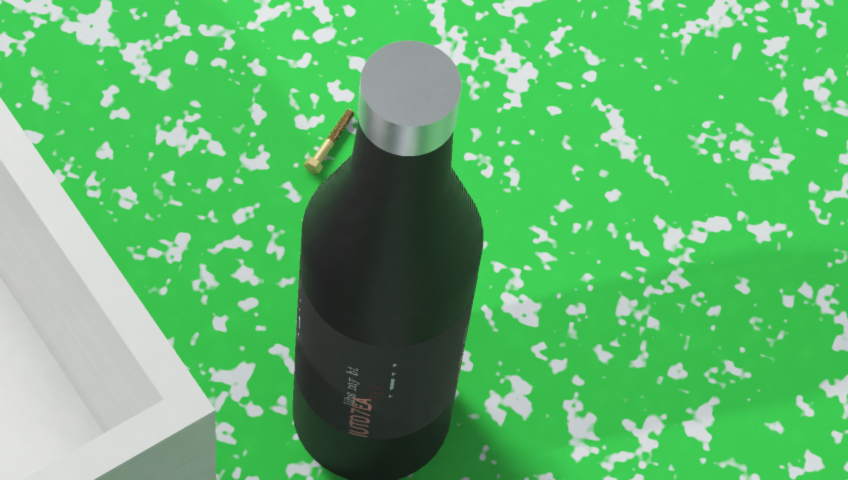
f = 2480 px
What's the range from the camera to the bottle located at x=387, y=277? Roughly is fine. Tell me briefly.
Roughly 79 centimetres from the viewpoint.
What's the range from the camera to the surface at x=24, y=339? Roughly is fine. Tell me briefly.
Roughly 94 centimetres from the viewpoint.
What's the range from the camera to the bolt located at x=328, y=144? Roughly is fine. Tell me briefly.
Roughly 98 centimetres from the viewpoint.
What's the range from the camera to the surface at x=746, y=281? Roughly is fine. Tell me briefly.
Roughly 97 centimetres from the viewpoint.
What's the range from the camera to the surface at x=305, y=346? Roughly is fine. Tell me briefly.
Roughly 86 centimetres from the viewpoint.
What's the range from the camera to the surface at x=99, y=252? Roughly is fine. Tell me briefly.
Roughly 82 centimetres from the viewpoint.
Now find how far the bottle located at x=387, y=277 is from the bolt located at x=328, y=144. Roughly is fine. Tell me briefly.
Looks like 20 centimetres.
